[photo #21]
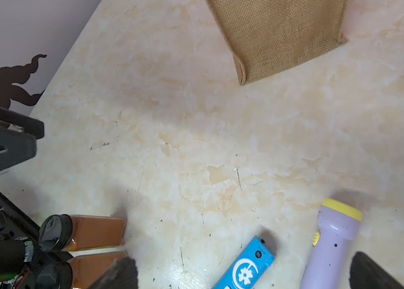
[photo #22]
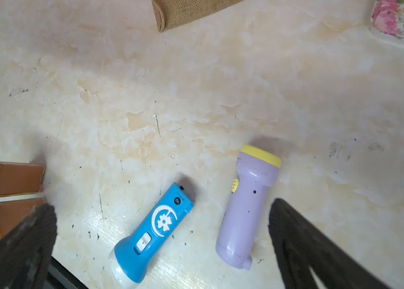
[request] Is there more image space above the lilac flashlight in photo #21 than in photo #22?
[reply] yes
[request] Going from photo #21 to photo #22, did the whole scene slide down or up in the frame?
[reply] up
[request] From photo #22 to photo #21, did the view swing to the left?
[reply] yes
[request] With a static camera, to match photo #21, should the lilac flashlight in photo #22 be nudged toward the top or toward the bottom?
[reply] toward the bottom
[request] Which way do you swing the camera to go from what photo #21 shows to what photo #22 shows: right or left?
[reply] right
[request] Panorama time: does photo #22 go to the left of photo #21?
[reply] no
